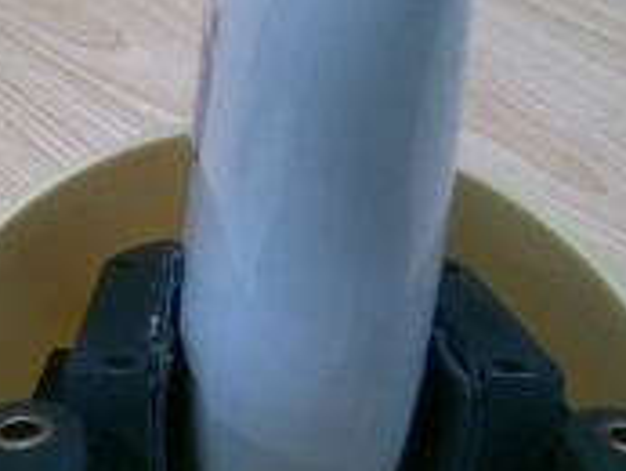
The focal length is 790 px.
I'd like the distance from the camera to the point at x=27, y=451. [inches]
About 2.6 in.
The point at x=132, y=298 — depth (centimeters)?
The depth is 8.5 cm.
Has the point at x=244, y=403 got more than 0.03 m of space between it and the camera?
Yep
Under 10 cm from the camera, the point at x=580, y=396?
Yep
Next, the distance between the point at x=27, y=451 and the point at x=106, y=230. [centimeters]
That's roughly 3.2 cm.
